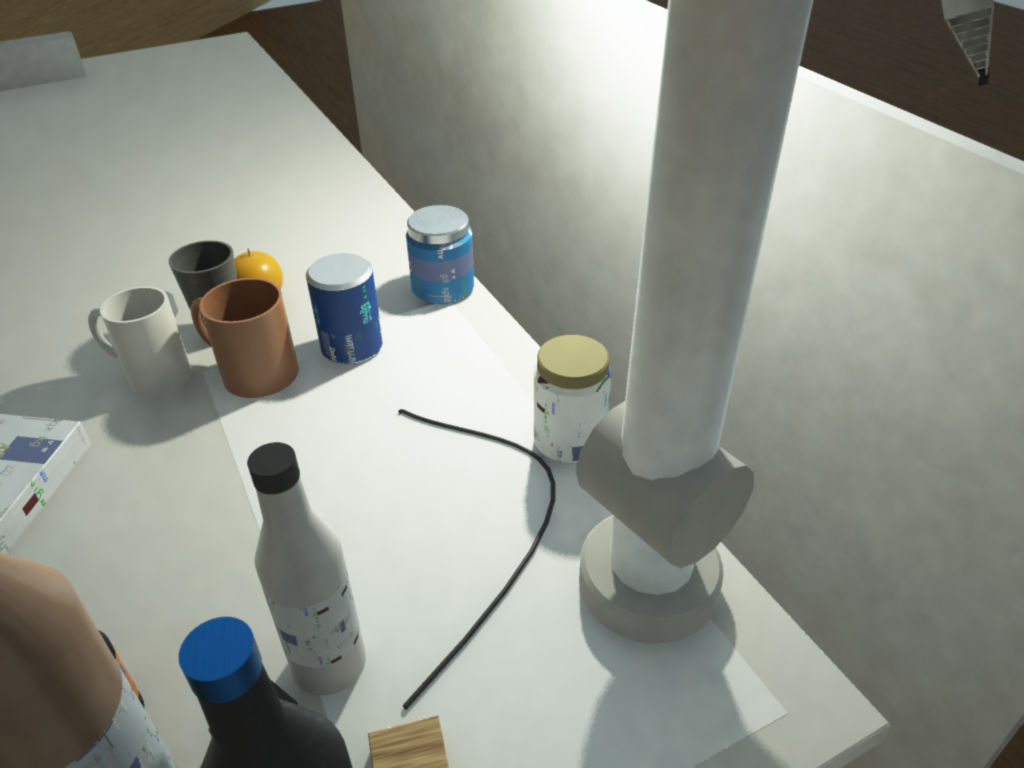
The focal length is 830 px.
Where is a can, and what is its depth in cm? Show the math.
Position in the image: (345, 307)
Edges: (336, 254), (352, 363)
Apparent span = sqrt((352 - 336)^2 + (363 - 254)^2) = 110 px
Physical span: about 12.5 cm
Distance from the camera = focal length * physical span / apparent span = 830 * 12.5 / 110 = 94.3 cm
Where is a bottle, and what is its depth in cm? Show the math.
Position in the image: (304, 577)
Edges: (260, 582), (343, 554)
Apparent span = sqrt((343 - 260)^2 + (582 - 554)^2) = 88 px
Physical span: about 5.8 cm
Distance from the camera = focal length * physical span / apparent span = 830 * 5.8 / 88 = 54.7 cm
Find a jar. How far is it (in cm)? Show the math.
Position in the image: (569, 394)
Edges: (573, 335), (573, 462)
Apparent span = 462 - 335 = 127 px
Physical span: about 12.6 cm
Distance from the camera = focal length * physical span / apparent span = 830 * 12.6 / 127 = 82.3 cm
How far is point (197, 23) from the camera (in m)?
4.273
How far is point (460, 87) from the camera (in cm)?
153.8
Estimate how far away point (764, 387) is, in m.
1.015
